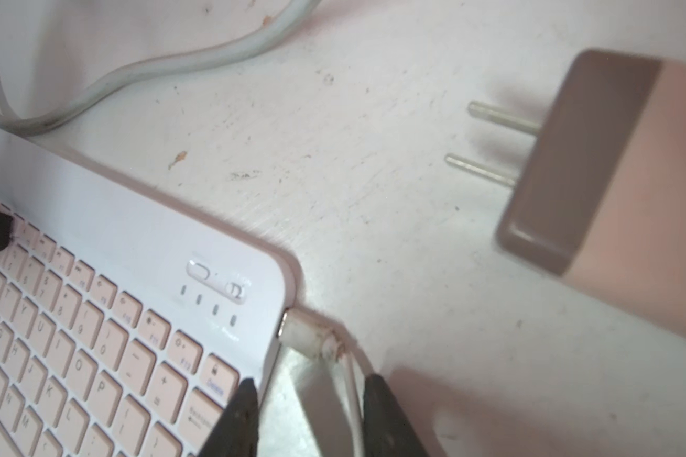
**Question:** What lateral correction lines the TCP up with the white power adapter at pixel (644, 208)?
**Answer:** 5.6 cm right to line up with the white power adapter at pixel (644, 208).

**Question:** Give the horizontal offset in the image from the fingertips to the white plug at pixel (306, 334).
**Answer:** It comes to 0.3 cm left.

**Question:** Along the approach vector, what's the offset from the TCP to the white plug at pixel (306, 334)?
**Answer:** Roughly 1.2 cm ahead of the tips.

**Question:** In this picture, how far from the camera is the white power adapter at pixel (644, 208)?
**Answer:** The depth is 6.0 cm.

